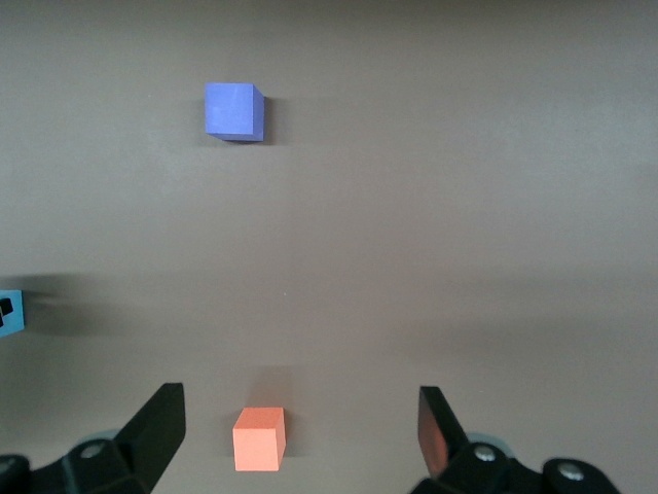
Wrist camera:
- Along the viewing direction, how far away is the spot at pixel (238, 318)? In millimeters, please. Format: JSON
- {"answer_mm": 582}
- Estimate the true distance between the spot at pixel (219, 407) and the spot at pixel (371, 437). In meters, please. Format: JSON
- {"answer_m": 0.235}
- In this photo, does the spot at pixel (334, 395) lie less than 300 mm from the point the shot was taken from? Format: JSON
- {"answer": false}
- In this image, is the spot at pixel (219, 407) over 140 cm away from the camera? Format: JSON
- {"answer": false}
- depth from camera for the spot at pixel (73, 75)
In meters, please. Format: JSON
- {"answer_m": 0.545}
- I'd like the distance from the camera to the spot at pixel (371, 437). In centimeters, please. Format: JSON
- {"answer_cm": 59.8}
